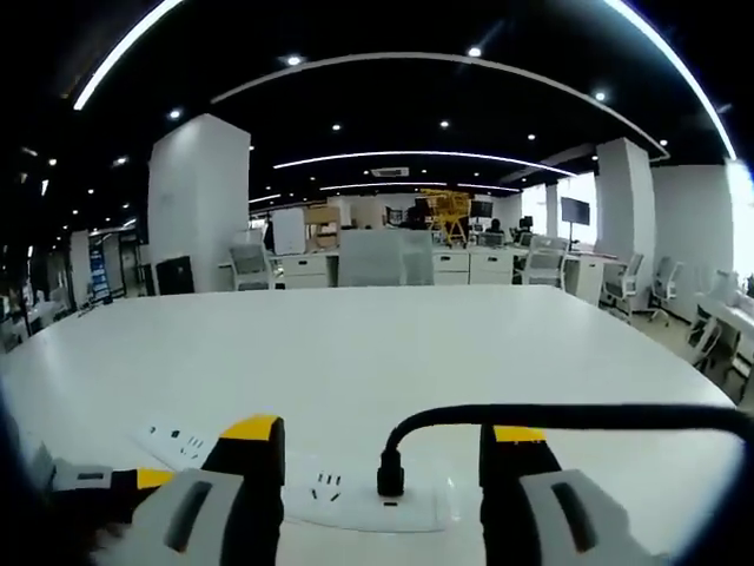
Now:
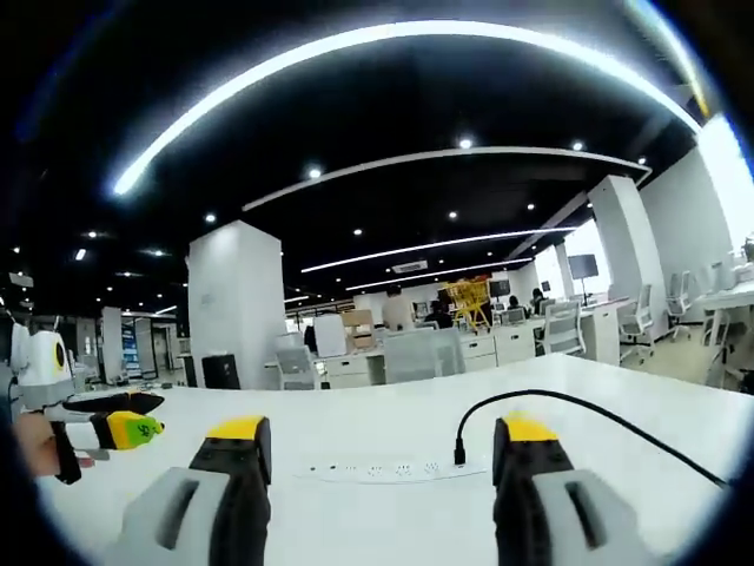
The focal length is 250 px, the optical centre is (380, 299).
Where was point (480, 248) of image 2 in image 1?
[467, 166]
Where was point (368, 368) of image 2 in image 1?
[326, 269]
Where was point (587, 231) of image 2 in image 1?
[585, 181]
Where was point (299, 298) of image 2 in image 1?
[270, 197]
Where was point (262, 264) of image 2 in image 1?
[228, 159]
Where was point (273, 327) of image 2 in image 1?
[234, 224]
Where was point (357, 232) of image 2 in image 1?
[336, 128]
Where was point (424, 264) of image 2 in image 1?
[406, 171]
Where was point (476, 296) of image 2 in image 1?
[456, 208]
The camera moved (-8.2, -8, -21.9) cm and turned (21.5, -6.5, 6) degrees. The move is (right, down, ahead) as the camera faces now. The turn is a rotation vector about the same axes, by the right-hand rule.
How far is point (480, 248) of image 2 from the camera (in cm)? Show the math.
Same point in image 1: (467, 166)
Lens distortion: too large to triangulate
Depth ≈ 505.6 cm
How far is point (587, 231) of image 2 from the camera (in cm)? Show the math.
Same point in image 1: (585, 181)
Lens distortion: too large to triangulate
Depth ≈ 407.9 cm
